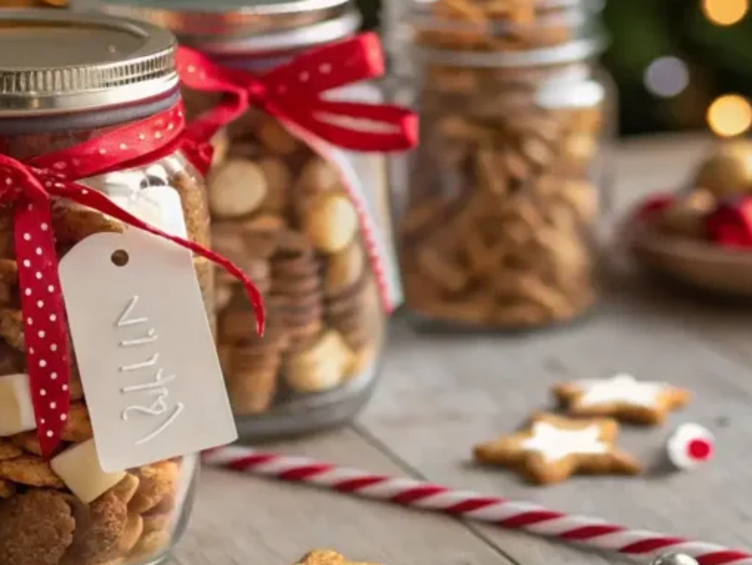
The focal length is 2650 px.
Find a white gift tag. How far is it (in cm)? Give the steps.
Pixel: (144, 342)
Endpoints: (144, 190), (164, 457)
Span in pixels = sqrt((164 - 144)**2 + (457 - 190)**2) = 268 px
Actual span ~ 6.2 cm
Depth = focal length * actual span / span in pixels = 2650 * 6.2 / 268 = 61.3 cm
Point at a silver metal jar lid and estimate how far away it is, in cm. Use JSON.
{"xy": [2, 62], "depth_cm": 60.7}
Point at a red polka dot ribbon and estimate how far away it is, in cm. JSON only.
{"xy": [31, 219], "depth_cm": 59.3}
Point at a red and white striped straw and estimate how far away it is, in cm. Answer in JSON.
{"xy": [545, 524], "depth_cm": 66.0}
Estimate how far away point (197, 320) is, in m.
0.624
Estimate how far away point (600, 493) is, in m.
0.688
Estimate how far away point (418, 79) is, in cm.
79.5
